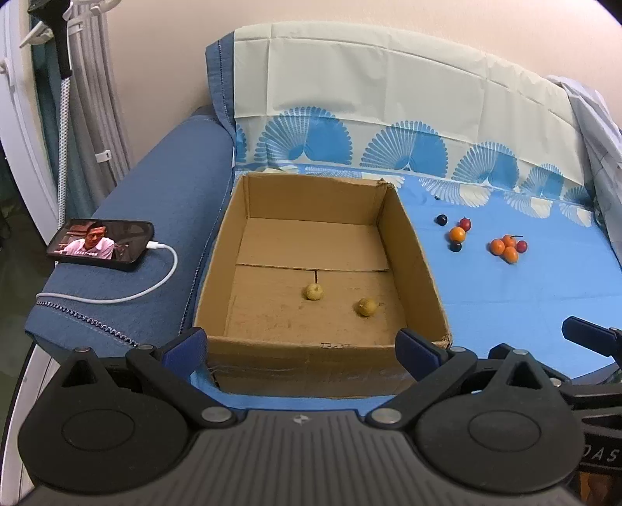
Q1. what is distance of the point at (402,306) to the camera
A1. 42 centimeters from the camera.

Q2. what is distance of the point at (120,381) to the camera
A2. 8 centimeters from the camera.

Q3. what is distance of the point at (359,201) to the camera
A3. 53 centimeters from the camera.

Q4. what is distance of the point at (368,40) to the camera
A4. 56 centimeters from the camera.

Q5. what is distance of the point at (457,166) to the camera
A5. 75 centimeters from the camera.

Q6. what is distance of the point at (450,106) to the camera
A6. 65 centimeters from the camera.

